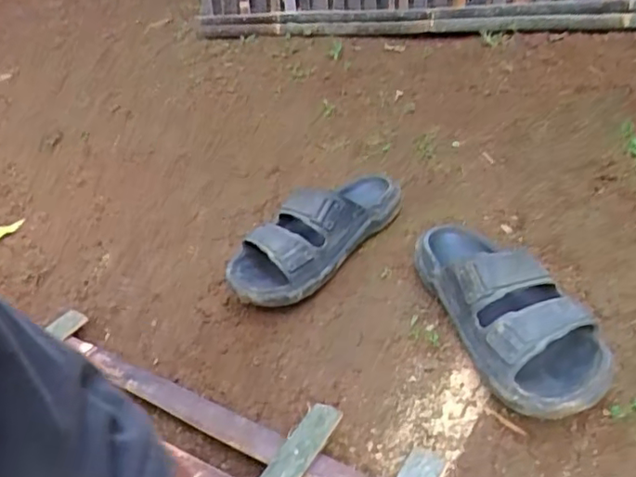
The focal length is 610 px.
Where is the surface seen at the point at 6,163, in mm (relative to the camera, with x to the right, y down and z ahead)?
(-566, -136, 1105)

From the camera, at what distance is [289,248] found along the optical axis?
689 mm

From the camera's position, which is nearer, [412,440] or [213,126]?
[412,440]

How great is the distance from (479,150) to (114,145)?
2.368ft

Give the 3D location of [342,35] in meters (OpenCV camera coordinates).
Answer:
(0.060, -0.501, 1.499)

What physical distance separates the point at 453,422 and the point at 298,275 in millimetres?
235

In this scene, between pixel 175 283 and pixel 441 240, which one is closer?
pixel 441 240

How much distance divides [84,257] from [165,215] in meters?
0.135

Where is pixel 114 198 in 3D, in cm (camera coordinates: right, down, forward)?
(-34.6, -6.9, 103.3)

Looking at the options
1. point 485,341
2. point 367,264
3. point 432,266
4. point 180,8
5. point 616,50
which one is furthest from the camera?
point 180,8

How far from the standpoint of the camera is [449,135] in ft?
3.272

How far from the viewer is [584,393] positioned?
48.7 centimetres

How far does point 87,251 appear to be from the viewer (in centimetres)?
85.9

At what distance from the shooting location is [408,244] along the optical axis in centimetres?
75.8

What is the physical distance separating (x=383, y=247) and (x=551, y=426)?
0.298 metres

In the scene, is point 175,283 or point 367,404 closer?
point 367,404

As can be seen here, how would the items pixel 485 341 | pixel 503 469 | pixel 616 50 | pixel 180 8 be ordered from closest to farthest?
pixel 503 469, pixel 485 341, pixel 616 50, pixel 180 8

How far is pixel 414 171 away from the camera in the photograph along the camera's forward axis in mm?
914

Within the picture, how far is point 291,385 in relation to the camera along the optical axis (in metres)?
0.599

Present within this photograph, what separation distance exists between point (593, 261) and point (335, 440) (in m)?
0.376

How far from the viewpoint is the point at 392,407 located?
559 millimetres

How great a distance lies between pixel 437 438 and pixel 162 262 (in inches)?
17.91

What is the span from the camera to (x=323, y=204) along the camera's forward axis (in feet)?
2.312
